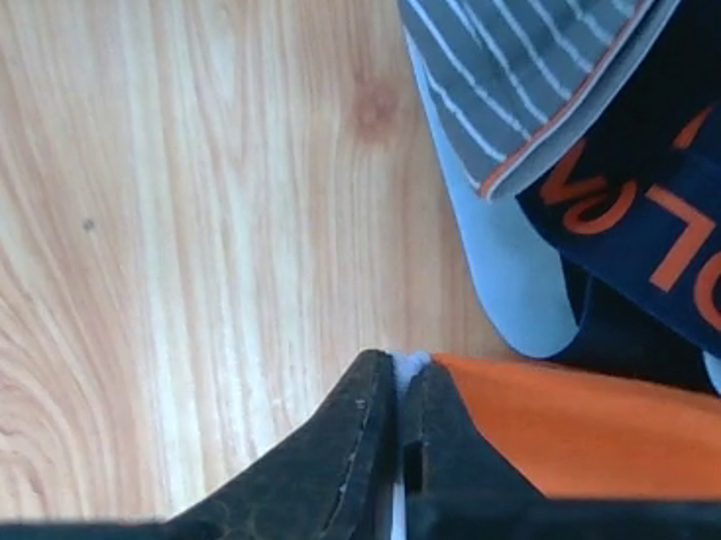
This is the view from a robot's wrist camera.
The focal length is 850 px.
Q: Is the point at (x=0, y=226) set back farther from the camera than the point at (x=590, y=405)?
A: Yes
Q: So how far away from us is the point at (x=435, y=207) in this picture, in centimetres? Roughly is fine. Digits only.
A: 20
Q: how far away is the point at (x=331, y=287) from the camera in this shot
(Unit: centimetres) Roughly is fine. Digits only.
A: 21
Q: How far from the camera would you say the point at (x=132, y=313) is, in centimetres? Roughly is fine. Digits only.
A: 22
